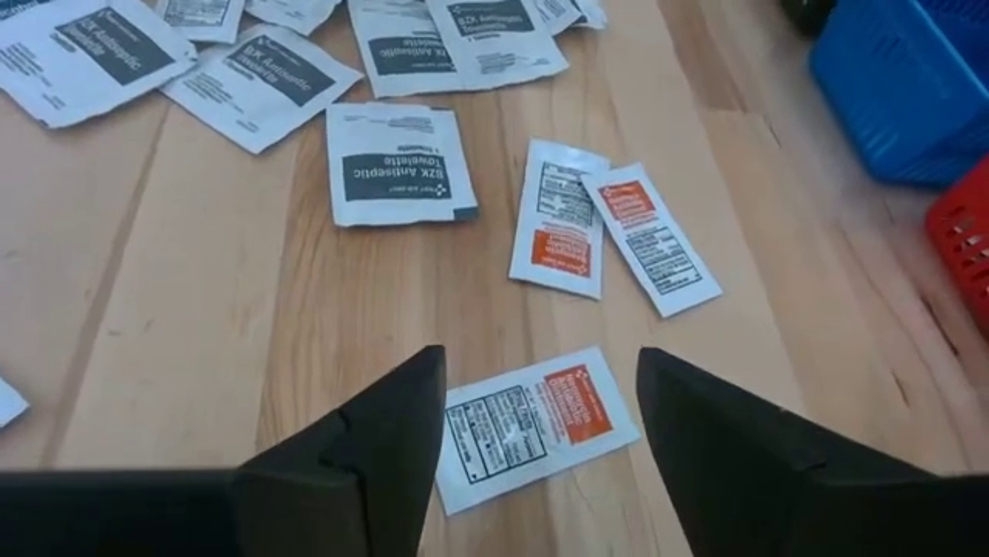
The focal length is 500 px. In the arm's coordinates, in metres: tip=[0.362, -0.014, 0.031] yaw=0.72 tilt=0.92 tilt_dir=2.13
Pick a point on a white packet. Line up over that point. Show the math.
White packet: at (541, 418)
Where the gripper would land: (499, 420)
Offset right in the picture ≈ 0.013 m
Offset up in the picture ≈ 0.002 m
Picture right, in the arm's axes = (cos(yaw), sin(yaw)) = (cos(0.72), sin(0.72)) = (0.752, 0.659)
Picture up, in the arm's axes = (-sin(yaw), cos(yaw)) = (-0.659, 0.752)
Move = offset right · picture right + offset up · picture up = 0.013 · (0.752, 0.659) + 0.002 · (-0.659, 0.752) = (0.008, 0.010) m
Goal = tip + move = (0.362, -0.014) + (0.008, 0.010) = (0.370, -0.004) m
Length of the move = √(0.008² + 0.010²) = 0.013 m
Lined up to begin with (within 0.02 m)? 0.013 < 0.02, so yes
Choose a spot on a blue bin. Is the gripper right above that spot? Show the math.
Blue bin: at (901, 48)
Where the gripper would land: (499, 420)
Offset right in the picture ≈ 0.172 m
Offset up in the picture ≈ 0.163 m
Picture right, in the arm's axes = (cos(yaw), sin(yaw)) = (cos(0.72), sin(0.72)) = (0.752, 0.659)
Picture up, in the arm's axes = (-sin(yaw), cos(yaw)) = (-0.659, 0.752)
Move = offset right · picture right + offset up · picture up = 0.172 · (0.752, 0.659) + 0.163 · (-0.659, 0.752) = (0.022, 0.236) m
Goal = tip + move = (0.362, -0.014) + (0.022, 0.236) = (0.384, 0.222) m
Length of the move = √(0.022² + 0.236²) = 0.237 m
Lined up (within 0.02 m)? 0.237 ≥ 0.02, so no
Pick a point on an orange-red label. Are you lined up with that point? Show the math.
Orange-red label: at (572, 387)
Where the gripper would land: (499, 420)
Offset right in the picture ≈ 0.024 m
Offset up in the picture ≈ 0.012 m
Picture right, in the arm's axes = (cos(yaw), sin(yaw)) = (cos(0.72), sin(0.72)) = (0.752, 0.659)
Picture up, in the arm's axes = (-sin(yaw), cos(yaw)) = (-0.659, 0.752)
Move = offset right · picture right + offset up · picture up = 0.024 · (0.752, 0.659) + 0.012 · (-0.659, 0.752) = (0.010, 0.025) m
Goal = tip + move = (0.362, -0.014) + (0.010, 0.025) = (0.372, 0.011) m
Length of the move = √(0.010² + 0.025²) = 0.027 m
Lined up (within 0.02 m)? 0.027 ≥ 0.02, so no
